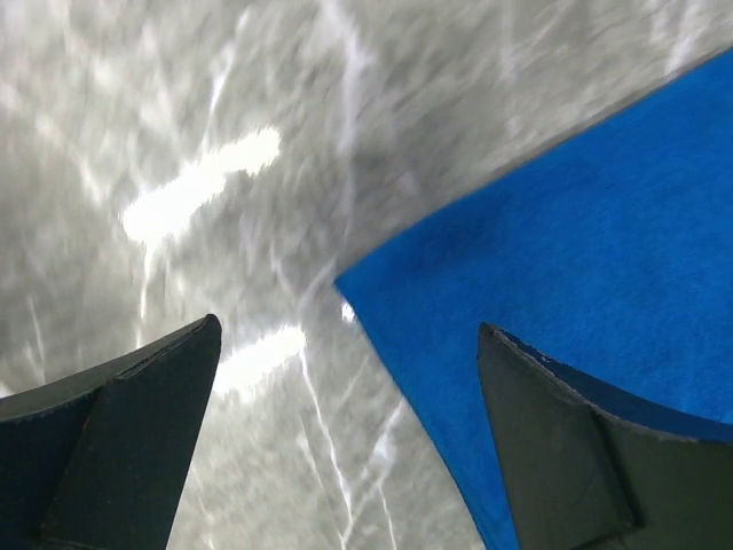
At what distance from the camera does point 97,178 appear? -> 7.4 in
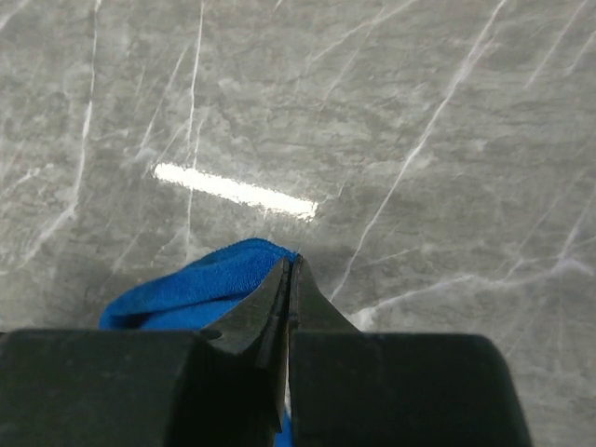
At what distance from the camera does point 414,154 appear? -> 10.2 in
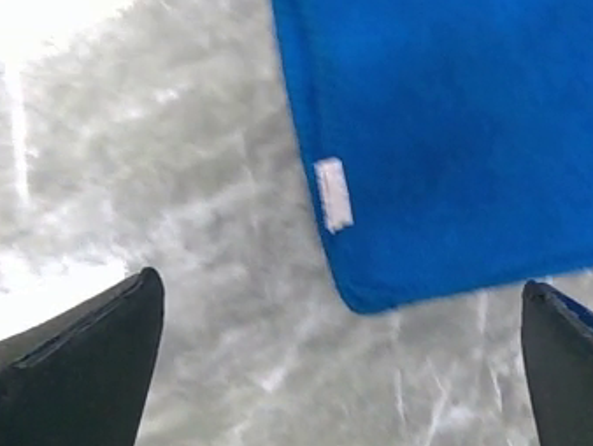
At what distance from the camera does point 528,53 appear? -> 9.7 in
